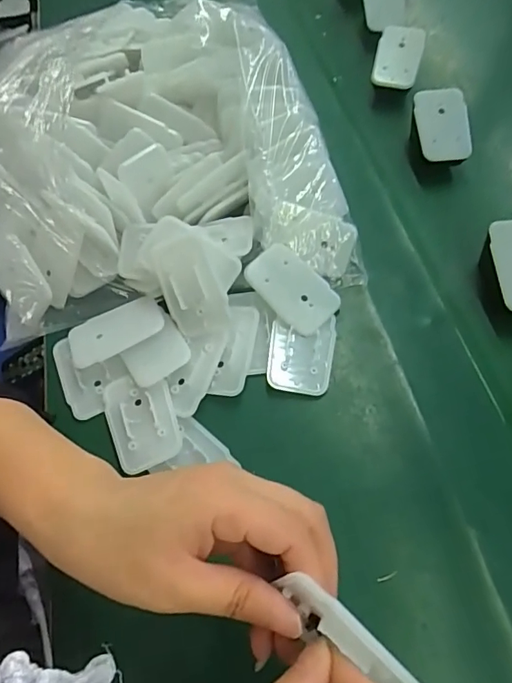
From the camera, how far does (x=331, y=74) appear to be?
0.490 meters

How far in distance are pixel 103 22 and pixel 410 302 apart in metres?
0.333

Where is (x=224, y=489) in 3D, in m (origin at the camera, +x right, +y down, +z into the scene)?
(-0.013, 0.062, 0.205)

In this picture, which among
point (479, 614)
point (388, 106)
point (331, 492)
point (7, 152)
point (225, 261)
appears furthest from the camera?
point (388, 106)

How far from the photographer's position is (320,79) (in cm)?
50.3

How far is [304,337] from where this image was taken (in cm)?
34.7

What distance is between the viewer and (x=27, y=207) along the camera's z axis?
1.213ft

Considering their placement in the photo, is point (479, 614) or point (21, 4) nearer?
point (479, 614)

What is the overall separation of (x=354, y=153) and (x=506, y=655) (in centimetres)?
41.6

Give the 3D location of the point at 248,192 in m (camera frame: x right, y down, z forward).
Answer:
(-0.006, -0.111, 0.360)

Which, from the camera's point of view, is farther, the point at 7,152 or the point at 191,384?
the point at 7,152

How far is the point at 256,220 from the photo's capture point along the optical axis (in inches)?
14.05

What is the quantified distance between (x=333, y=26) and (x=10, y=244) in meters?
0.405

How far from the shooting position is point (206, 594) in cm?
19.8

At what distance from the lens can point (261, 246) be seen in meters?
0.358

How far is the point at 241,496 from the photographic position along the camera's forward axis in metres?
0.205

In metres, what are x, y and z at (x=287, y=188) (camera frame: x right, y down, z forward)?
(0.023, -0.112, 0.356)

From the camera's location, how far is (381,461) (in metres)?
0.306

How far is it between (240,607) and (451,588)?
0.135 metres

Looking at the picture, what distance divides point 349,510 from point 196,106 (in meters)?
0.338

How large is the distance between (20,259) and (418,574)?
348 millimetres

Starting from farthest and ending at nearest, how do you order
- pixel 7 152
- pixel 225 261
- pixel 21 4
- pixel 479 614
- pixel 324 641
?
pixel 21 4
pixel 7 152
pixel 225 261
pixel 479 614
pixel 324 641

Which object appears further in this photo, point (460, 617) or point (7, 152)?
point (7, 152)
